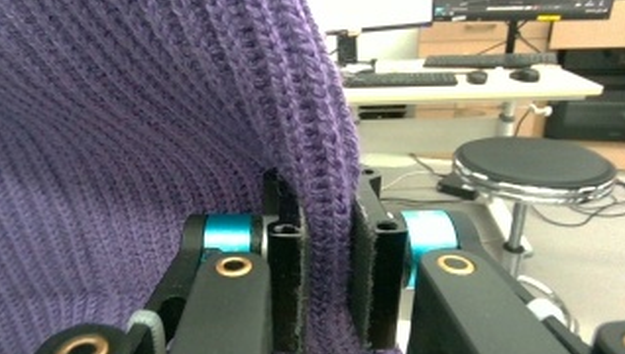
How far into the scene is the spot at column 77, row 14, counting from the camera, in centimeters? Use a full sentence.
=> The spot at column 77, row 14 appears at a camera distance of 9.4 cm.
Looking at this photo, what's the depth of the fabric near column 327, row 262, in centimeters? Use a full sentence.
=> The range from the camera to the fabric near column 327, row 262 is 9.5 cm.
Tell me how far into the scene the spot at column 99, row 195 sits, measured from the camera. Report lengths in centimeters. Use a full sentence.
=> Seen from the camera, the spot at column 99, row 195 lies at a depth of 15.8 cm.
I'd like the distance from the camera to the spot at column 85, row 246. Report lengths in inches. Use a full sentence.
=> The estimated depth of the spot at column 85, row 246 from the camera is 6.4 in.
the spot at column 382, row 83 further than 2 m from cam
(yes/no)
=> no
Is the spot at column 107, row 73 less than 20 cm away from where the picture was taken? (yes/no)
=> yes
